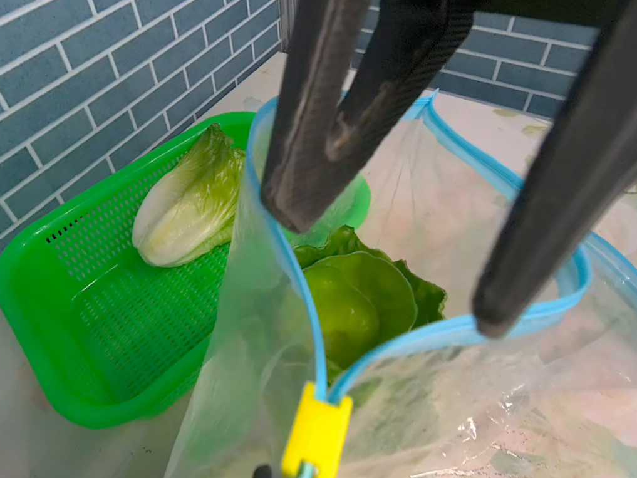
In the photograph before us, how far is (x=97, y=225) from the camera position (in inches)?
18.99

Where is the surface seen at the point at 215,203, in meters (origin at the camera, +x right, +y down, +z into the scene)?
(-0.122, -0.038, 0.480)

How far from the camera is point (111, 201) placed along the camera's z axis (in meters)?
0.482

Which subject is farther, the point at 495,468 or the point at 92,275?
the point at 92,275

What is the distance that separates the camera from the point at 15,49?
1.434 ft

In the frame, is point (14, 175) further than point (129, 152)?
No

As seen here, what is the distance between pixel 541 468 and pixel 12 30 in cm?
66.7

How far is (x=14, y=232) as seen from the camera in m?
0.510

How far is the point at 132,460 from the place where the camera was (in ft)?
1.272

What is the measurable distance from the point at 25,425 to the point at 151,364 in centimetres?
13.3

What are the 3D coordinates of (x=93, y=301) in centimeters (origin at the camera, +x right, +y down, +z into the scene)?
(-27.6, 7.1, 48.9)

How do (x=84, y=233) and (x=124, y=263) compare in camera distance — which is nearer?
(x=84, y=233)

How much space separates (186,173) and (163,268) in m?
0.119

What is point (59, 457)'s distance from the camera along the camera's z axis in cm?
38.8

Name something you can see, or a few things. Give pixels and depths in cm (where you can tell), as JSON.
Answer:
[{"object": "green basket", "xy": [54, 322]}, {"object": "yellow slider", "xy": [318, 437], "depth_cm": 9.2}, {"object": "chinese cabbages", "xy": [190, 203], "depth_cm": 47.3}]

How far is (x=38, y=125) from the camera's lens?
19.29 inches

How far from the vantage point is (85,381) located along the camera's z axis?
0.392m

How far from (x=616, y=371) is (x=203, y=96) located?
676 millimetres
